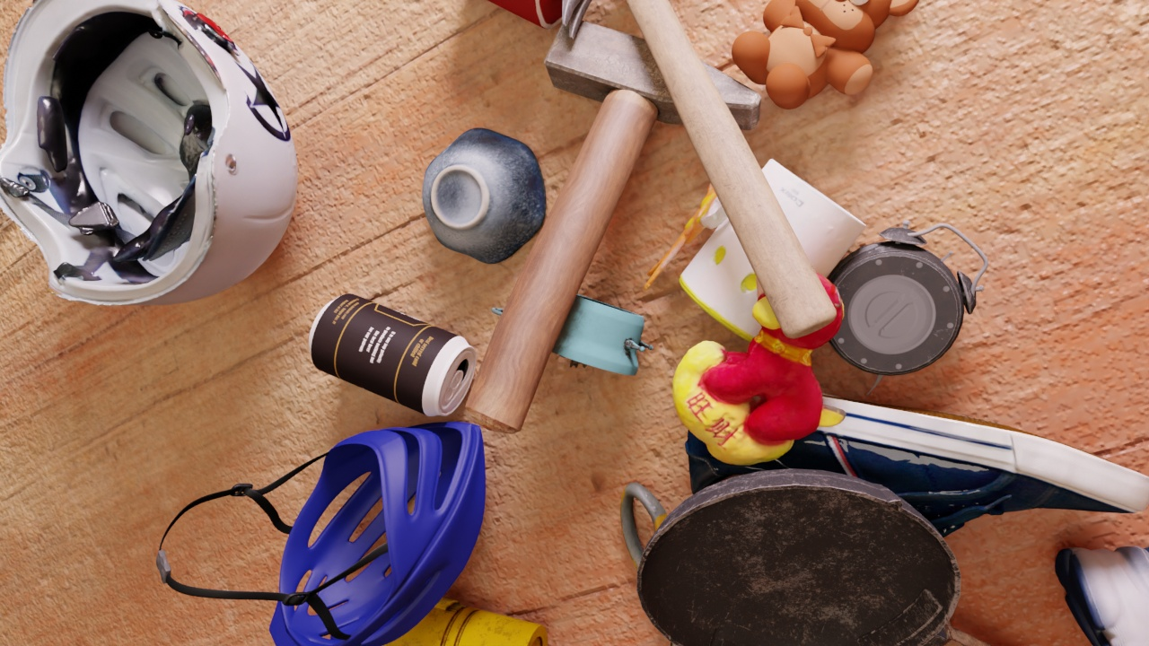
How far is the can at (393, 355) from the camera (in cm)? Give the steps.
Edges: (314, 320), (470, 387)
Actual span across the line of sight ≈ 14.4 cm
Span in pixels = √((470 - 314)² + (387 - 320)²) = 170 px
Focal length ≈ 820 px
Distance from the camera = focal length × actual span / span in pixels = 820 × 14.4 / 170 = 69.5 cm
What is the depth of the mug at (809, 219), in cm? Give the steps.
Edges: (817, 189), (708, 314)
Actual span across the line of sight ≈ 11.6 cm
Span in pixels = √((817 - 708)² + (314 - 189)²) = 166 px
Distance from the camera = focal length × actual span / span in pixels = 820 × 11.6 / 166 = 57.3 cm
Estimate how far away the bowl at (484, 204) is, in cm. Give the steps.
Edges: (483, 128), (483, 262)
Actual span across the line of sight ≈ 10.8 cm
Span in pixels = 262 - 128 = 134 px
Distance from the camera = focal length × actual span / span in pixels = 820 × 10.8 / 134 = 66.1 cm
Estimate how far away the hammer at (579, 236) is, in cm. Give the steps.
Edges: (642, 38), (480, 423)
Actual span across the line of sight ≈ 29.4 cm
Span in pixels = √((642 - 480)² + (423 - 38)²) = 418 px
Distance from the camera = focal length × actual span / span in pixels = 820 × 29.4 / 418 = 57.7 cm
